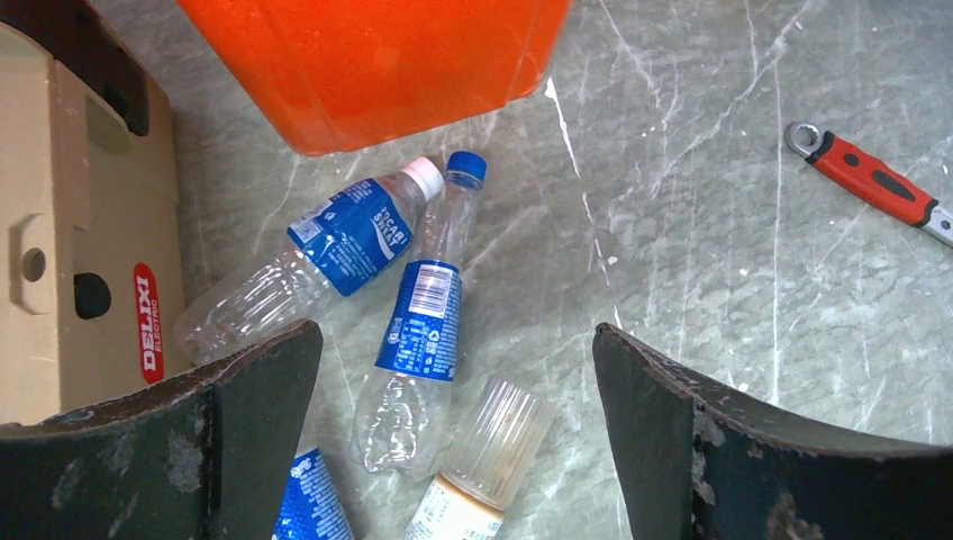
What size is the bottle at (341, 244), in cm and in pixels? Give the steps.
Physical size ~ 21.0 cm
Edges: (188, 356), (439, 173)
Size in the image = sqrt((439 - 188)**2 + (356 - 173)**2) = 311 px
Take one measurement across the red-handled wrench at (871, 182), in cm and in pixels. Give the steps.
Physical size ~ 3.6 cm
Edges: (862, 199), (883, 164)
Size in the image = sqrt((883 - 862)**2 + (199 - 164)**2) = 41 px
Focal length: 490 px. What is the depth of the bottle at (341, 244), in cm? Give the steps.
Distance = focal length * physical size / size in the image = 490 * 21.0 / 311 = 33.1 cm
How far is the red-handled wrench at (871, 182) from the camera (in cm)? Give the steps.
Distance = focal length * physical size / size in the image = 490 * 3.6 / 41 = 43.0 cm
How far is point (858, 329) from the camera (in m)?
0.396
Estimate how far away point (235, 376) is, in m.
0.097
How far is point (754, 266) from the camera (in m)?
0.405
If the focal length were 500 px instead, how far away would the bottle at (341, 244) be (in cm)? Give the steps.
Distance = focal length * physical size / size in the image = 500 * 21.0 / 311 = 33.8 cm
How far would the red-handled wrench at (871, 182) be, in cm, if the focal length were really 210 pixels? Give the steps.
Distance = focal length * physical size / size in the image = 210 * 3.6 / 41 = 18.4 cm
